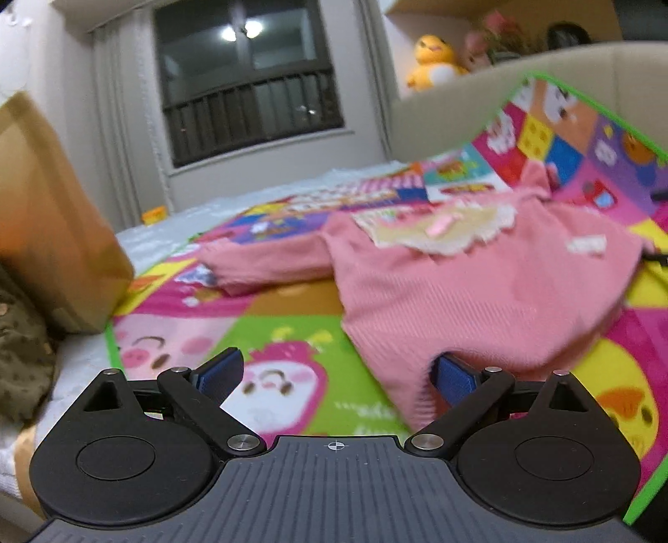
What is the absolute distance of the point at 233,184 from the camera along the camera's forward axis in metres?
2.21

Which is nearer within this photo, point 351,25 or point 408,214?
point 408,214

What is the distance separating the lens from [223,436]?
0.203ft

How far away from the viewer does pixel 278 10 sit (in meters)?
1.80

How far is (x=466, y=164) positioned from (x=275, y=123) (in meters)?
1.87

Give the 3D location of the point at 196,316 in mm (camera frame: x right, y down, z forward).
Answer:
(-149, 44, 311)

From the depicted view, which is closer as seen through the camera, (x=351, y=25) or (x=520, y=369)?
(x=520, y=369)

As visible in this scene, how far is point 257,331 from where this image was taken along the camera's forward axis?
0.861 ft

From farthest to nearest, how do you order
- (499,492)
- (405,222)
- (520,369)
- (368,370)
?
(405,222) → (368,370) → (520,369) → (499,492)

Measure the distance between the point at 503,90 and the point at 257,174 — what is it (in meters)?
1.92

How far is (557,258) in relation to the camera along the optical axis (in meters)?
0.25

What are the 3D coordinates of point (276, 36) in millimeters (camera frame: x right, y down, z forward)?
(-460, -1898, 1903)

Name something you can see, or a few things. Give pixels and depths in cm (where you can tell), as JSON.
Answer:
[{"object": "play mat", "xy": [292, 334], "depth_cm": 24.7}, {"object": "plush toy", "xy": [432, 59], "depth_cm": 117.2}, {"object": "paper bag", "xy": [50, 234]}, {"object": "headboard", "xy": [459, 109], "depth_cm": 83.0}, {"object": "window", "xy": [251, 96]}, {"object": "bed", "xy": [167, 234]}]

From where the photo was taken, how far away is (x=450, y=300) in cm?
22.0

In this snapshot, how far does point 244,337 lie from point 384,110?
2.22m

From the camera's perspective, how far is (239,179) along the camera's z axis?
86.68 inches

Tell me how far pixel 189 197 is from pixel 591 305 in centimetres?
247.1

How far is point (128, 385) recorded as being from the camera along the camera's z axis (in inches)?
3.00
